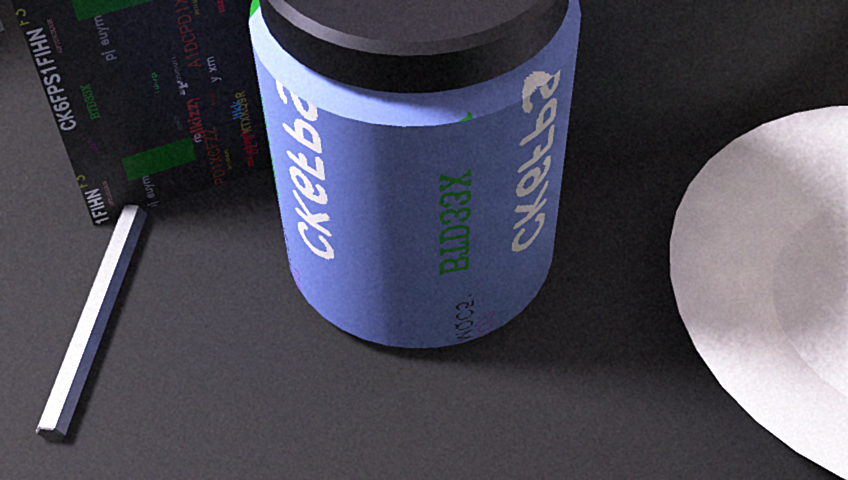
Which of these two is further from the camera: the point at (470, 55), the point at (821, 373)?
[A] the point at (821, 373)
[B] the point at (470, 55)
A
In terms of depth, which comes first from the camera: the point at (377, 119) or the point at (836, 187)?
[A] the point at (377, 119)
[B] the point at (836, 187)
A
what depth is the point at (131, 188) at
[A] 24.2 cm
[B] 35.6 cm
B
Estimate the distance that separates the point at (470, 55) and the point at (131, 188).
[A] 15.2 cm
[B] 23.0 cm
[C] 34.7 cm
A
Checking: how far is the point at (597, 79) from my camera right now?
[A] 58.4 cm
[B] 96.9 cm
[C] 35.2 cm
C
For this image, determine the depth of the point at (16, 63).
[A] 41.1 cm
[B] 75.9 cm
A
